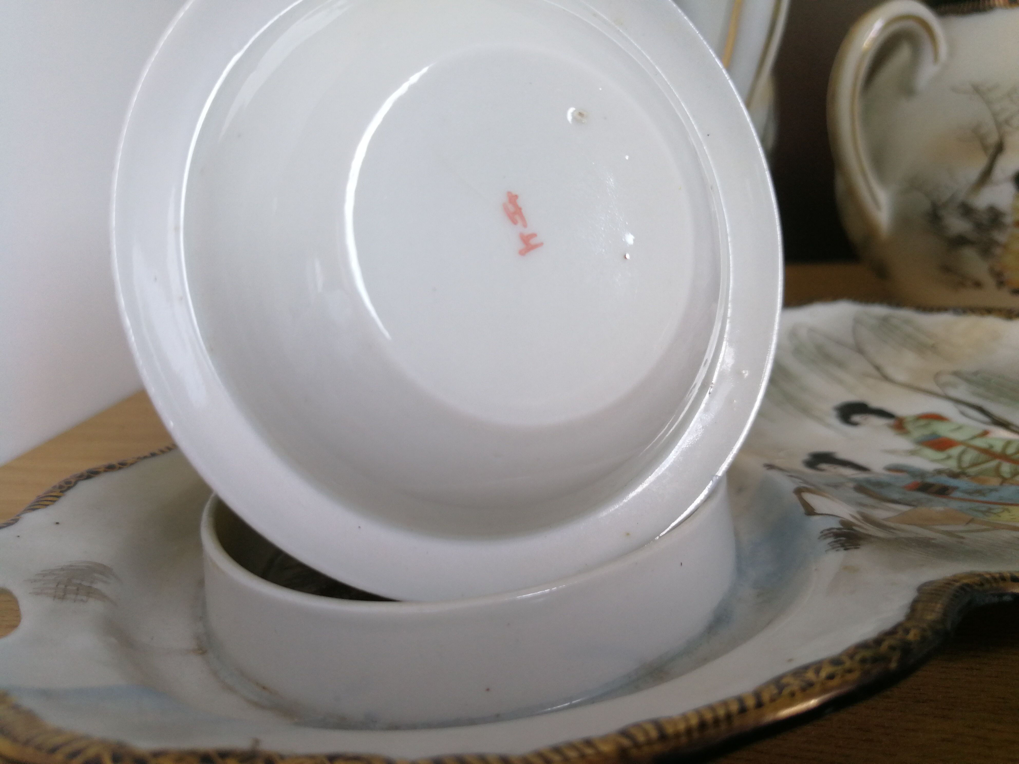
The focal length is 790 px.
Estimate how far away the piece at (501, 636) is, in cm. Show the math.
Edge pixels: (206, 596), (733, 582)
True size ~ 10.1 cm
Size in the image = sqrt((733 - 206)**2 + (596 - 582)**2) = 527 px
Depth = focal length * true size / size in the image = 790 * 10.1 / 527 = 15.1 cm
